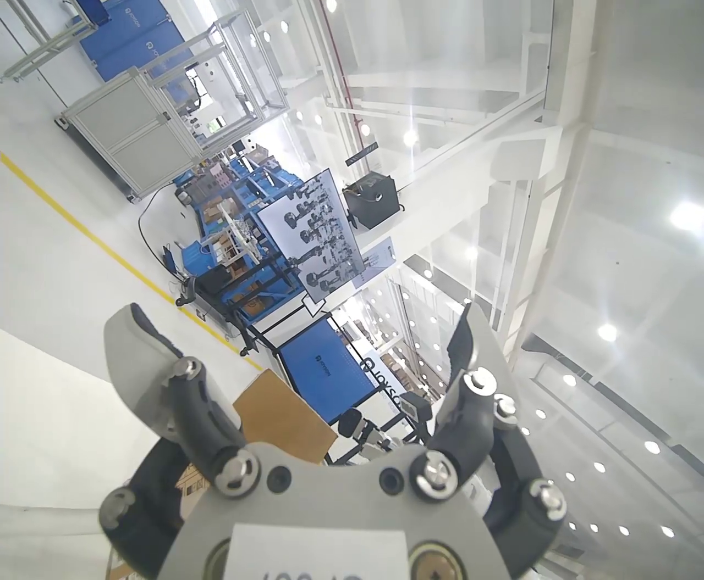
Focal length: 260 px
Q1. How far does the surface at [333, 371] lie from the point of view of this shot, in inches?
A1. The camera is 147.5 inches from the surface at [333, 371].

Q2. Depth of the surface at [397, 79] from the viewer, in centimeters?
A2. 875.7 centimeters, roughly.

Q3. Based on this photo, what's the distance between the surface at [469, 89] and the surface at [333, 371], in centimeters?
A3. 839.3 centimeters or so.

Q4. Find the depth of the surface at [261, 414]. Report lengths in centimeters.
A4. The depth is 45.4 centimeters.

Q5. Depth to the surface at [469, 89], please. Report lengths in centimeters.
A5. Depth: 696.3 centimeters.

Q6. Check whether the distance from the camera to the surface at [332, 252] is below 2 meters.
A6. Nope

